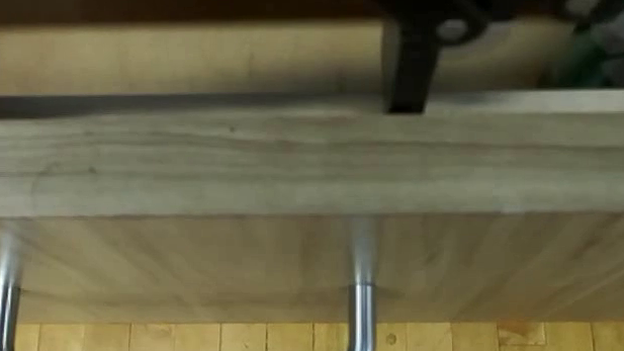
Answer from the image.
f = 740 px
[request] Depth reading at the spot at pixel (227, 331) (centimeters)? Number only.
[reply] 93.2
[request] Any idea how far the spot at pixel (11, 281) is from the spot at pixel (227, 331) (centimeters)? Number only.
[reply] 74.5
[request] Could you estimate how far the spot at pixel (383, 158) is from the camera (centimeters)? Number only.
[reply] 14.3
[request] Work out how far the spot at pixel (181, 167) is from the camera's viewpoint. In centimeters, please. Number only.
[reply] 14.5
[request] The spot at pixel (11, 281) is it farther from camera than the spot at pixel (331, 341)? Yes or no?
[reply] no
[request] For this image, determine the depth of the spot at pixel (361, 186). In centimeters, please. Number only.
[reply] 14.1
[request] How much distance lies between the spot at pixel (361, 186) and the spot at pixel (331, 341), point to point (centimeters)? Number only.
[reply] 80.6
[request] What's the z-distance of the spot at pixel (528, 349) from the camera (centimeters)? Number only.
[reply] 90.5
